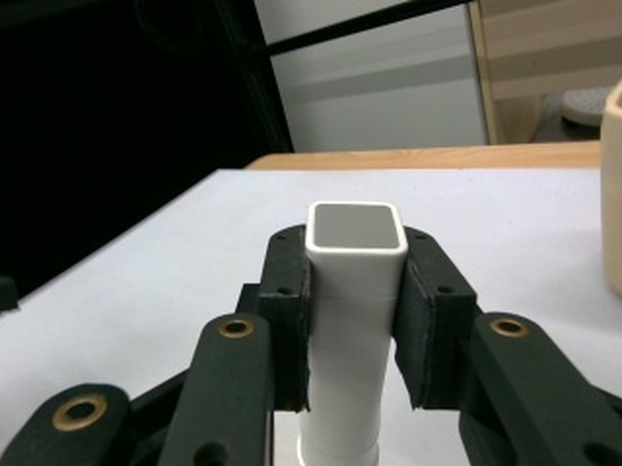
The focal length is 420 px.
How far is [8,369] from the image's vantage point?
0.387 meters

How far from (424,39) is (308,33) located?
39.4 centimetres

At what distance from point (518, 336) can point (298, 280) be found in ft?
0.125

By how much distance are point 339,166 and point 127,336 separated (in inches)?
13.77

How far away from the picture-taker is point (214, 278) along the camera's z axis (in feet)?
1.317

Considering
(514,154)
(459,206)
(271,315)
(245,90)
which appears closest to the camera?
(271,315)

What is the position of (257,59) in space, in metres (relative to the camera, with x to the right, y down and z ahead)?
(-0.189, -0.614, 1.488)

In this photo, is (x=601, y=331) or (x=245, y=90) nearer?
(x=601, y=331)

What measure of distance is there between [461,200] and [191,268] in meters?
0.272

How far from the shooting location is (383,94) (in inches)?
62.29

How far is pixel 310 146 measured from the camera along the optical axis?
1956mm

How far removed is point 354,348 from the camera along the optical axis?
3.77 inches

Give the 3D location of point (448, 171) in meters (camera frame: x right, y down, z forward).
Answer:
(0.137, -0.061, 0.423)

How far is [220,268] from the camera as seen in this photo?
415 mm

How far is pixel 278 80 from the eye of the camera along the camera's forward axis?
1.852m

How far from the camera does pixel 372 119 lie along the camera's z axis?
5.497 feet

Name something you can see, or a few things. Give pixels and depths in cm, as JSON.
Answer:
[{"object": "tube", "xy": [356, 292], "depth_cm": 8.9}]

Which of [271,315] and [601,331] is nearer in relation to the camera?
[271,315]
